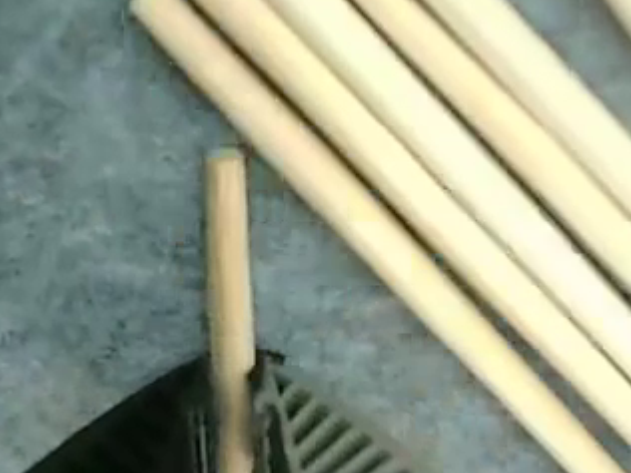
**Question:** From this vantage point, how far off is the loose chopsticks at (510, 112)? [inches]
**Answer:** 3.8

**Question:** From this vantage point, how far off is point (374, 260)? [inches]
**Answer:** 4.1

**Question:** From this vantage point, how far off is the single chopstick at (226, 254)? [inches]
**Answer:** 4.1

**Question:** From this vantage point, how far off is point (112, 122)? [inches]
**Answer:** 3.9

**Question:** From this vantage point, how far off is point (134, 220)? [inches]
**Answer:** 4.1

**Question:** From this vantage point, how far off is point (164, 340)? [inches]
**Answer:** 4.5

